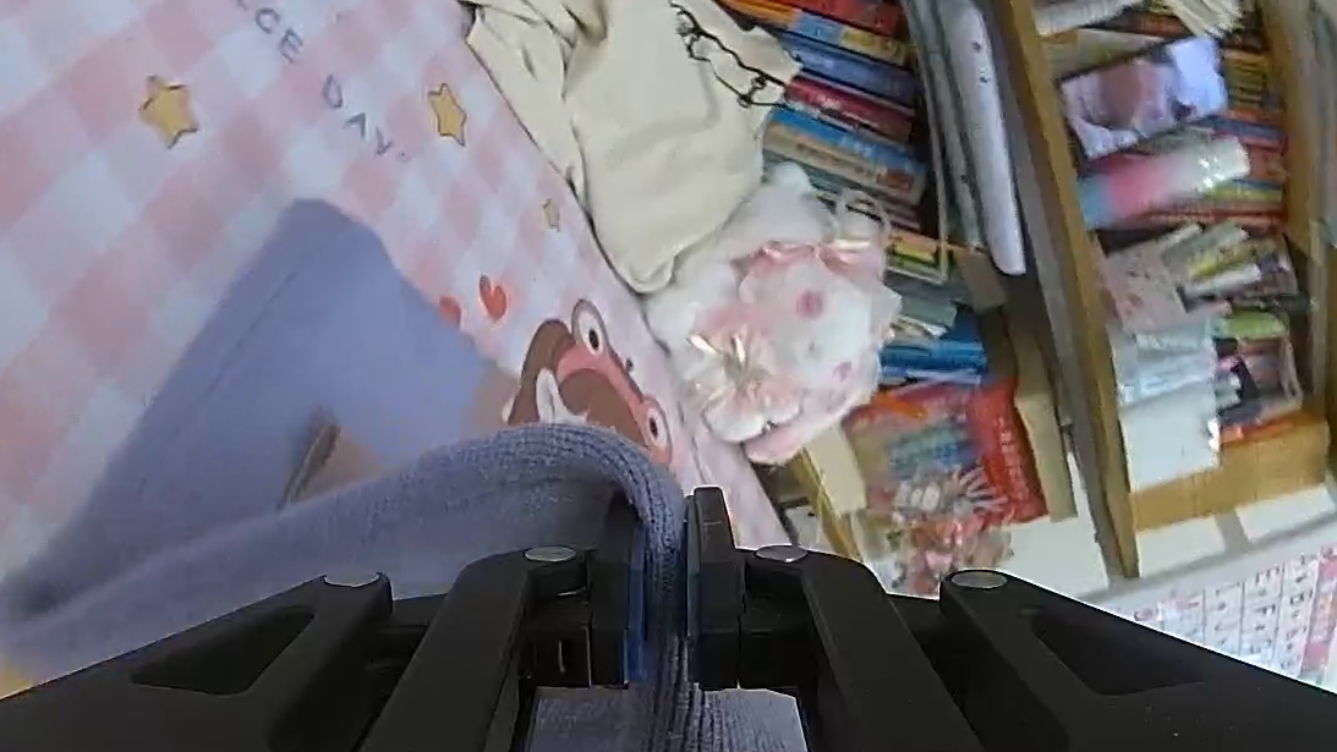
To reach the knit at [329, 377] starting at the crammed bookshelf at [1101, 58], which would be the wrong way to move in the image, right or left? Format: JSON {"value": "right"}
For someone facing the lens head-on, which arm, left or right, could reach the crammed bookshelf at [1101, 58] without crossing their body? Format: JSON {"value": "left"}
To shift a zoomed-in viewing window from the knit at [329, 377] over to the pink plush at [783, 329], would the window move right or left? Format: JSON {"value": "right"}
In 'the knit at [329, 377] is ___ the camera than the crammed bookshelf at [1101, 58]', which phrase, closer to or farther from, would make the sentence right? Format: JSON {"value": "closer to"}
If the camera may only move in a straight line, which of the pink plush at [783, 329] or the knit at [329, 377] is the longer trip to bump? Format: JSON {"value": "the pink plush"}
